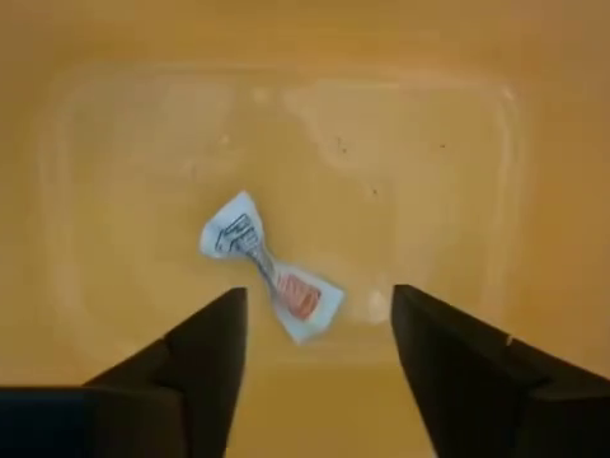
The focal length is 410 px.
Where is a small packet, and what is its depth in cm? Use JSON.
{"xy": [306, 299], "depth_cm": 17.1}
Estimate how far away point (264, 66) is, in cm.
15.1
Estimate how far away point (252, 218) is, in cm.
15.9
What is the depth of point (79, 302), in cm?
16.0
